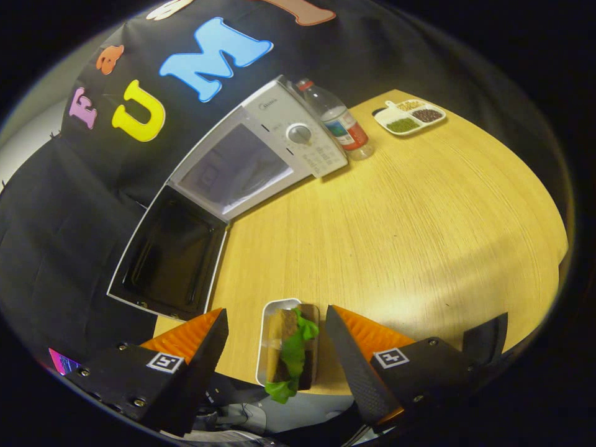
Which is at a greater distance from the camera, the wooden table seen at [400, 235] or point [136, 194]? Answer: I'd go with point [136, 194].
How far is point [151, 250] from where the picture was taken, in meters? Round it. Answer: Looks like 0.35 meters.
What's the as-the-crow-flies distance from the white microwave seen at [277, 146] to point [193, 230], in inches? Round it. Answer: Around 13 inches, point to point.
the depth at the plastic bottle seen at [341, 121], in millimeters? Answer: 325 millimeters, roughly.
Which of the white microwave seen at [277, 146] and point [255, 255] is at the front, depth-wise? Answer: the white microwave seen at [277, 146]
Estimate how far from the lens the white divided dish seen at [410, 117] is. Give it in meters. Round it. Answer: The camera is 0.35 meters from the white divided dish seen at [410, 117].
